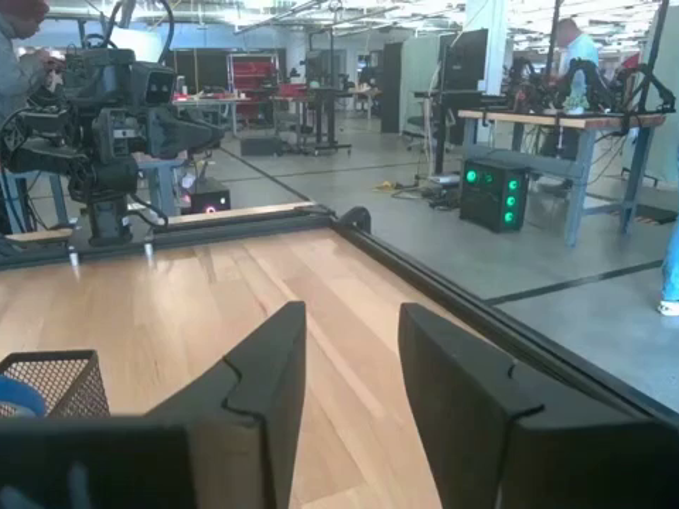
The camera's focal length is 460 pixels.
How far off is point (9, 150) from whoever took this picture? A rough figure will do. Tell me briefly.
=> Somewhere near 0.7 m.
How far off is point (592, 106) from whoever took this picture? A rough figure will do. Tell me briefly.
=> Somewhere near 3.1 m.
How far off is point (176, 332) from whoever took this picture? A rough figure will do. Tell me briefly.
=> Somewhere near 0.5 m.
